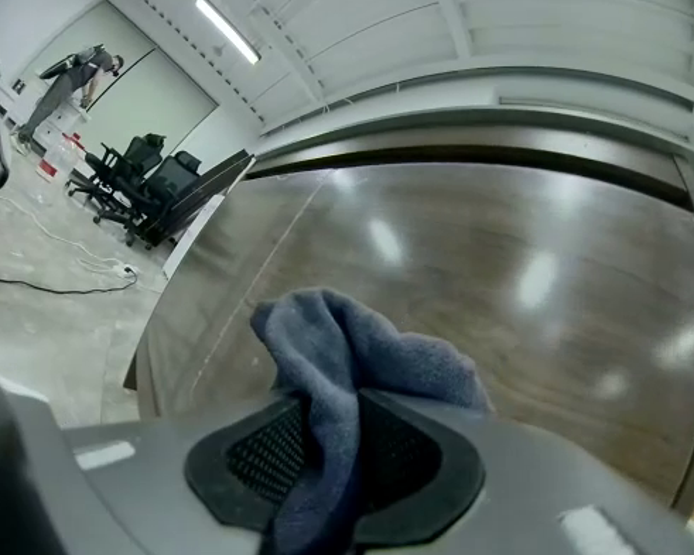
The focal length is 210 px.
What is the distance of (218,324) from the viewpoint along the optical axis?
0.23 m

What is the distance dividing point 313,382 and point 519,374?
3.92 inches

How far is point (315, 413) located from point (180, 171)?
2.77 meters

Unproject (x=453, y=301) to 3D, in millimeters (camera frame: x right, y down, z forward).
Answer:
(61, 13, 115)

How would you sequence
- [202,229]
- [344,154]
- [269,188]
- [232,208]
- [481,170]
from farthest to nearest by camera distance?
1. [202,229]
2. [232,208]
3. [269,188]
4. [344,154]
5. [481,170]

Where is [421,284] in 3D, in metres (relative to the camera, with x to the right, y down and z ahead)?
(0.047, 0.004, 0.130)

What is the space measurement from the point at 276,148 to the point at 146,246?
7.199 feet

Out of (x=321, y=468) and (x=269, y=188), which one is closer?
(x=321, y=468)

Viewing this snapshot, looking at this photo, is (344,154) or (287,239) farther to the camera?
(344,154)

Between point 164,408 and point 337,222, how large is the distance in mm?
349

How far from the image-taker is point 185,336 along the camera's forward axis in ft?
0.87

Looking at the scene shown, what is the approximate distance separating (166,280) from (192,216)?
4.049 feet

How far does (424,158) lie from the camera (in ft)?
0.66

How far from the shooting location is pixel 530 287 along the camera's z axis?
0.10m

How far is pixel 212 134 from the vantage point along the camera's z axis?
2818 mm

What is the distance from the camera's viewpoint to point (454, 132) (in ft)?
0.62

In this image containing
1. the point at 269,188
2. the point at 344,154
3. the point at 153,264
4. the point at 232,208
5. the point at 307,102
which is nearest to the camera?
the point at 344,154

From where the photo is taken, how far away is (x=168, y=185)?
170.5 centimetres

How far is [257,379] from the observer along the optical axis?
0.16m

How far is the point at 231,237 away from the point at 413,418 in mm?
372

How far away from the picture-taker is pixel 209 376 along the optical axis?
0.19m

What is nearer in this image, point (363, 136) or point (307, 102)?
point (363, 136)

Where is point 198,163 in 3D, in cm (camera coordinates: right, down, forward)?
(-161.7, -128.4, 190.7)
